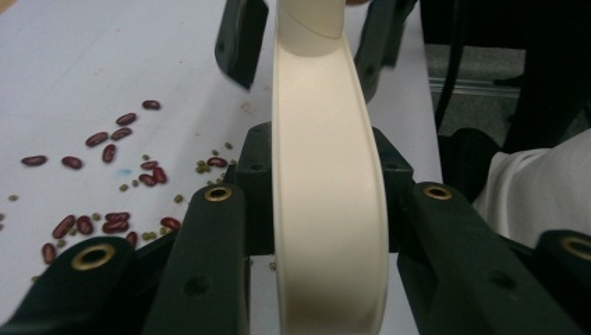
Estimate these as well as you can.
Estimate how far from the lens the spot at pixel (370, 275) is. Answer: 6.9 cm
Camera distance of the spot at pixel (67, 144)? Answer: 24.4 cm
Depth comparison between the spot at pixel (445, 246) and the spot at pixel (324, 31): which is farther? Answer: The spot at pixel (324, 31)
Of the spot at pixel (386, 168) and the spot at pixel (32, 258), which one is farther from the camera? Answer: The spot at pixel (32, 258)
